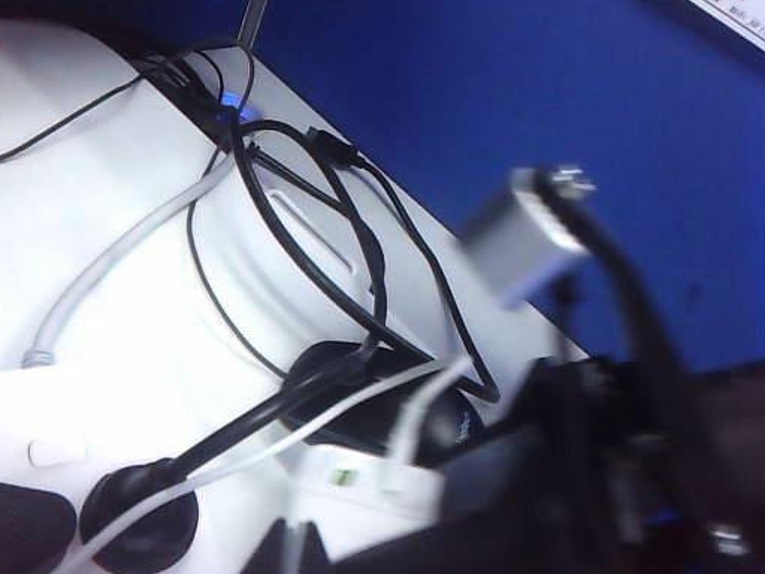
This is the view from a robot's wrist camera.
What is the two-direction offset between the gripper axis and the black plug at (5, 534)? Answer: Move 9 centimetres left and 9 centimetres down.
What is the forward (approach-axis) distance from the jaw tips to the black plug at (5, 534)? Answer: I'd say 7 centimetres.
